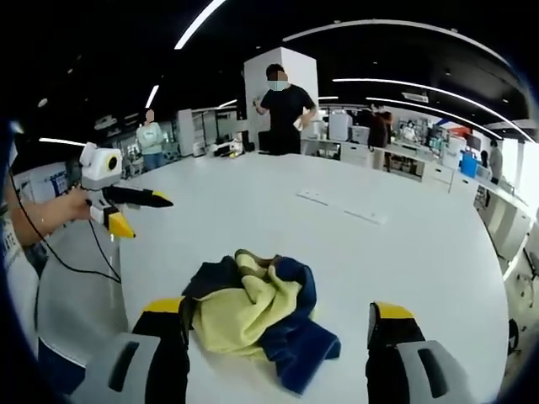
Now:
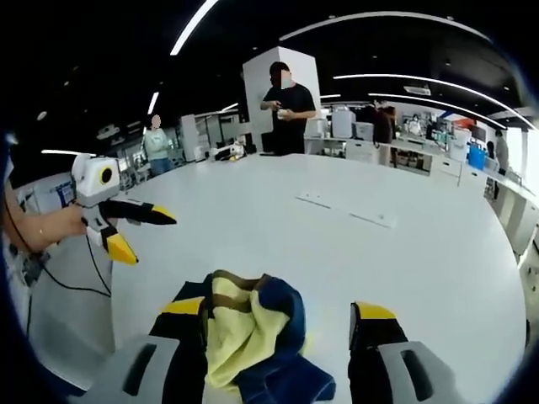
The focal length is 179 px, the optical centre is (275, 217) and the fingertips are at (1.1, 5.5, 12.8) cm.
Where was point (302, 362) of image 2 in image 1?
[312, 324]
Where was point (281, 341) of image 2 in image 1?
[298, 302]
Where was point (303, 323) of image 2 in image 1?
[314, 288]
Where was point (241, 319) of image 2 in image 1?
[265, 285]
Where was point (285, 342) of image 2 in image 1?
[301, 304]
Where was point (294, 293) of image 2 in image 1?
[305, 267]
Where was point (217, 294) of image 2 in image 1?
[244, 266]
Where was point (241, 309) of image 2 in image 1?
[263, 279]
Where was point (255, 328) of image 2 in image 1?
[277, 292]
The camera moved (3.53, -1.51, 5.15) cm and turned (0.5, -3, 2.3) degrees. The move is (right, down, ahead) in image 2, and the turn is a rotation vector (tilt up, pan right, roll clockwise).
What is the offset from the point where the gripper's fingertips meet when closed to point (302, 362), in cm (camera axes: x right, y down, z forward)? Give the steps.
Match in image 1: (312, 324)
Lens distortion: too large to triangulate
Depth by eye ~ 14.1 cm
Right of the camera ~ 2.9 cm
Down from the camera ~ 15.3 cm
From the fingertips = (right, down, depth) - fingertips = (2.9, 15.3, 14.1) - (1.1, 5.5, 12.8) = (1.8, 9.8, 1.3) cm
Would closing now pinch that exact spot? no
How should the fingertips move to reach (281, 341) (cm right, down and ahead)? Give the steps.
Match in image 1: (298, 302)
Lens distortion: too large to triangulate
Depth by eye ~ 13.7 cm
Right of the camera ~ 0.6 cm
Down from the camera ~ 11.5 cm
From the fingertips = (right, down, depth) - fingertips = (0.6, 11.5, 13.7) - (1.1, 5.5, 12.8) = (-0.5, 6.0, 0.9) cm
Would closing now pinch that exact spot? no
